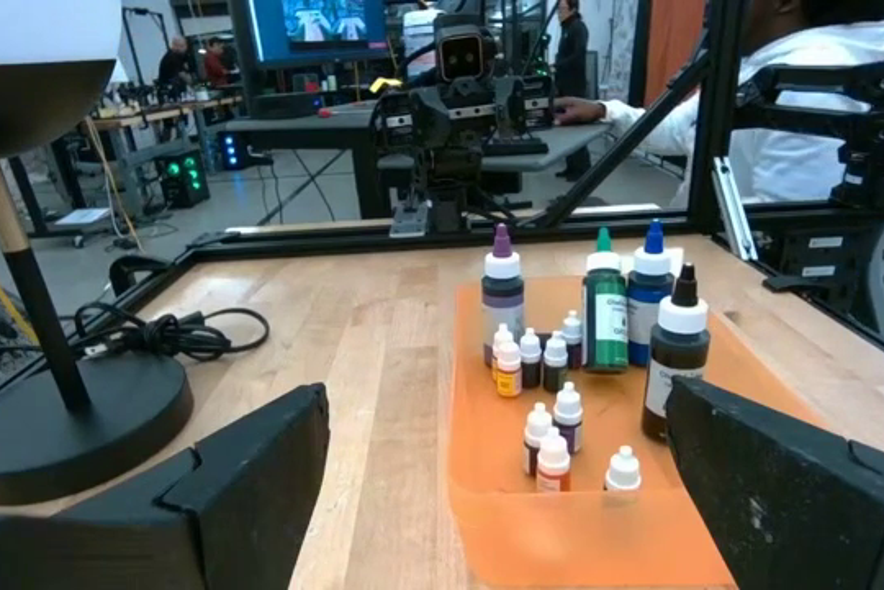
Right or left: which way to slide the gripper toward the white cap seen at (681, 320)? right
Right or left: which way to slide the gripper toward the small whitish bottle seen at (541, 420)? right
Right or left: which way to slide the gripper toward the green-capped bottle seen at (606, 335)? right
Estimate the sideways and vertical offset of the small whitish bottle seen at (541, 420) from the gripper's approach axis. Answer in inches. right: 1.8 in, down: 4.7 in
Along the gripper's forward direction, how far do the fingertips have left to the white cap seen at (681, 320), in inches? approx. 7.8 in
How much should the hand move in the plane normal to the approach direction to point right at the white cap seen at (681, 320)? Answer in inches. right: 5.2 in, down: 2.5 in
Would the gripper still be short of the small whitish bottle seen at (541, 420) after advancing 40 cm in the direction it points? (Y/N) N
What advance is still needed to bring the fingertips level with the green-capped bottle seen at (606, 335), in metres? approx. 0.274 m
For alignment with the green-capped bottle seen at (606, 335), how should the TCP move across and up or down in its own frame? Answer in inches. right: 4.4 in, down: 4.2 in
